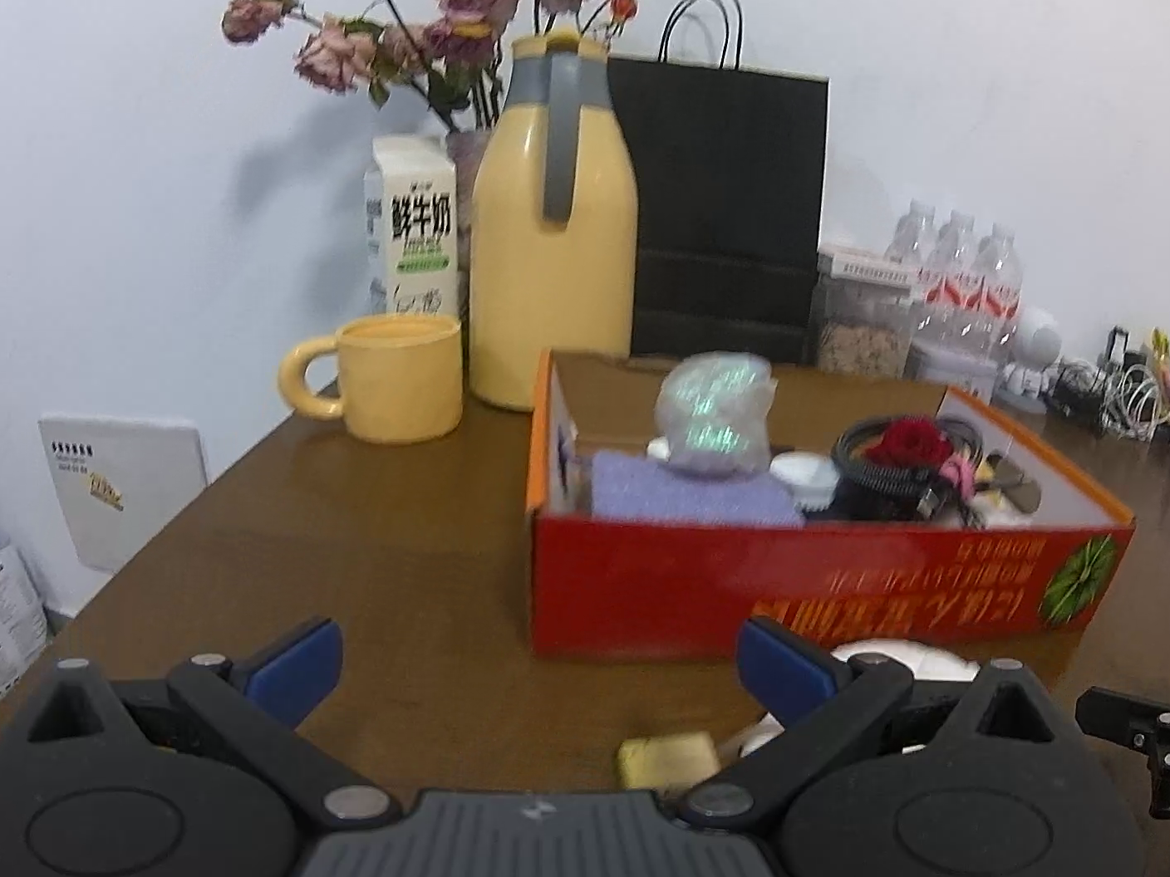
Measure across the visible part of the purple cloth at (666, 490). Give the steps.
Actual span ≈ 9.8 cm
Edges: (591, 484), (791, 500)
Span in the image = √((791 − 591)² + (500 − 484)²) = 201 px
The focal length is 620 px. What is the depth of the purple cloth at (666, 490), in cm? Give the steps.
Depth = focal length × actual span ÷ span in the image = 620 × 9.8 ÷ 201 = 30.2 cm
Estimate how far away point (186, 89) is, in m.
0.64
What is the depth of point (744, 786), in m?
0.06
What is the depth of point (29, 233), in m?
0.75
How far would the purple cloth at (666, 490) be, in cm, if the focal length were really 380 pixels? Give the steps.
Depth = focal length × actual span ÷ span in the image = 380 × 9.8 ÷ 201 = 18.5 cm
